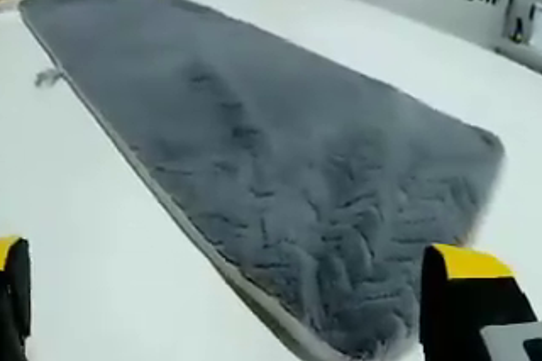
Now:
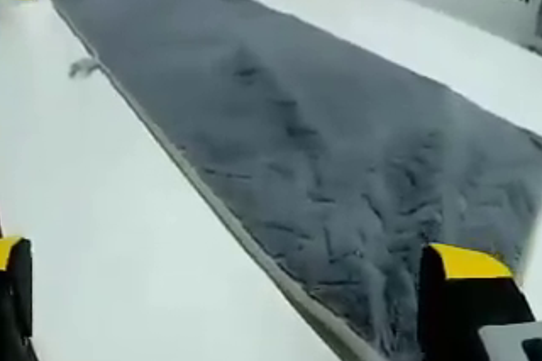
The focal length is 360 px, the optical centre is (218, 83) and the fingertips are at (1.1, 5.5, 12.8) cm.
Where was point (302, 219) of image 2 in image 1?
[241, 211]
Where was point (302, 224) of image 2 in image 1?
[240, 215]
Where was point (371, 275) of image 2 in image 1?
[303, 260]
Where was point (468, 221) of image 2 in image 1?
[407, 214]
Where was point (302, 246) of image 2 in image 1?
[240, 234]
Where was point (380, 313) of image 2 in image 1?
[311, 294]
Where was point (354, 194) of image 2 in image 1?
[292, 188]
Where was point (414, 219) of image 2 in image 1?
[349, 211]
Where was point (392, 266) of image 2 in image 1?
[324, 253]
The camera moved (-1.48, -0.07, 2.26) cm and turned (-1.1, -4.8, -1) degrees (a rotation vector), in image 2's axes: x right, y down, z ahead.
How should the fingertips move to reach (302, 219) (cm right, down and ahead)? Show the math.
Match in image 1: (241, 211)
Lens distortion: too large to triangulate
Depth by eye ≈ 16.9 cm
Right of the camera ≈ 4.2 cm
Down from the camera ≈ 6.9 cm
From the fingertips = (right, down, depth) - fingertips = (4.2, 6.9, 16.9) - (1.1, 5.5, 12.8) = (3.1, 1.4, 4.1) cm
If I closed now, would that point be between the fingertips? no
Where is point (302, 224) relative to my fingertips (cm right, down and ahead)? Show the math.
Match in image 1: (240, 215)
Lens distortion: too large to triangulate
Depth by eye ≈ 16.6 cm
Right of the camera ≈ 4.2 cm
Down from the camera ≈ 7.0 cm
From the fingertips = (right, down, depth) - fingertips = (4.2, 7.0, 16.6) - (1.1, 5.5, 12.8) = (3.1, 1.5, 3.8) cm
If I closed now, would that point be between the fingertips? no
